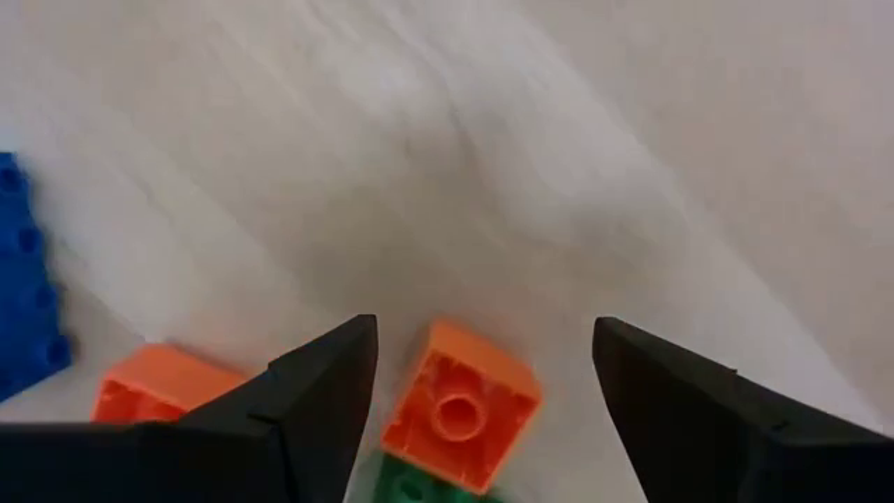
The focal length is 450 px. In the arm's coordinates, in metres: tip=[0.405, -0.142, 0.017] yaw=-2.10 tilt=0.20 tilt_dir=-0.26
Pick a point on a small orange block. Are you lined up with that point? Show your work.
Small orange block: at (460, 407)
Where the gripper would land: (491, 306)
Error right in the image ≈ -0.009 m
Error up in the image ≈ -0.025 m
Image right, in the arm's axes = (cos(yaw), sin(yaw)) = (cos(-2.10), sin(-2.10)) = (-0.505, -0.863)
Image up, in the arm's axes = (-sin(yaw), cos(yaw)) = (0.863, -0.505)
Move = error right × image right + error up × image up = -0.009 × (-0.505, -0.863) + (-0.025) × (0.863, -0.505) = (-0.017, 0.020) m
Target = tip + move = (0.405, -0.142) + (-0.017, 0.020) = (0.388, -0.122) m
Length of the move = √((-0.017)² + 0.020²) = 0.026 m
Lined up (within 0.02 m)? 0.026 ≥ 0.02, so no
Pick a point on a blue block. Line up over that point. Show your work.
Blue block: at (25, 295)
Where the gripper would land: (491, 306)
Error right in the image ≈ -0.126 m
Error up in the image ≈ 0.005 m
Image right, in the arm's axes = (cos(yaw), sin(yaw)) = (cos(-2.10), sin(-2.10)) = (-0.505, -0.863)
Image up, in the arm's axes = (-sin(yaw), cos(yaw)) = (0.863, -0.505)
Move = error right × image right + error up × image up = -0.126 × (-0.505, -0.863) + 0.005 × (0.863, -0.505) = (0.068, 0.106) m
Target = tip + move = (0.405, -0.142) + (0.068, 0.106) = (0.473, -0.036) m
Length of the move = √(0.068² + 0.106²) = 0.126 m
Lined up to begin with (within 0.02 m)? 0.126 ≥ 0.02, so no
